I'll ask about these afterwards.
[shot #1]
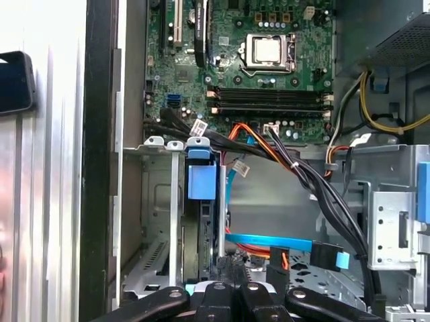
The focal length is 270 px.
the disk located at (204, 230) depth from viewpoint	21.0 cm
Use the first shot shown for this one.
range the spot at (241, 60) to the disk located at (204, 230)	23.8 cm
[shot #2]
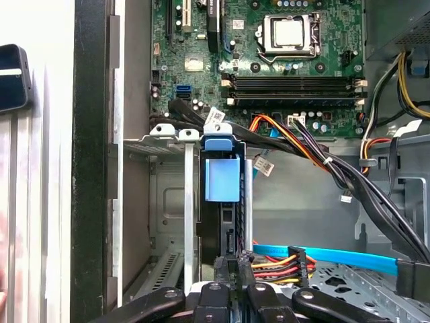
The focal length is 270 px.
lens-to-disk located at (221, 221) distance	16.7 cm
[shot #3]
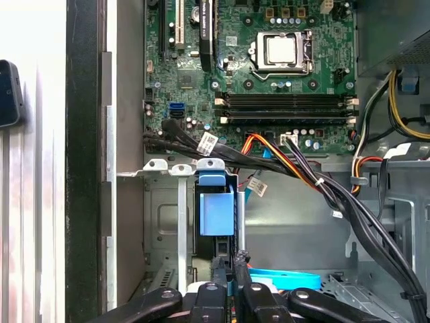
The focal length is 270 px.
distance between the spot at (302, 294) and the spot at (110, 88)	14.6 cm
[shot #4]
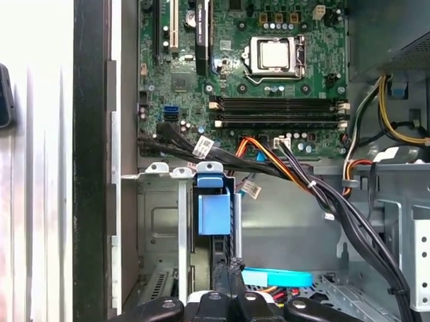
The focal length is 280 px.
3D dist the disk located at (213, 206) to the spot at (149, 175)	4.8 cm
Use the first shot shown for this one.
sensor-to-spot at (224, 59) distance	34.7 cm
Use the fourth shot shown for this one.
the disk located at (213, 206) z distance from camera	18.4 cm
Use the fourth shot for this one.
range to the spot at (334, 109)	32.5 cm
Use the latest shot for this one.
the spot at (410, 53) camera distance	26.5 cm
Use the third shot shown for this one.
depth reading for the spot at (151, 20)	30.8 cm
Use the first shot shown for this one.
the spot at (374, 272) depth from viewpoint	22.3 cm
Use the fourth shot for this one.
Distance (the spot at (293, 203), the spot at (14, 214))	33.7 cm
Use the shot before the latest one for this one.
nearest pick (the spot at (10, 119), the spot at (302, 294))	the spot at (302, 294)
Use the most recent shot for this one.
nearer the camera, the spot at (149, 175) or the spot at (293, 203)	the spot at (149, 175)
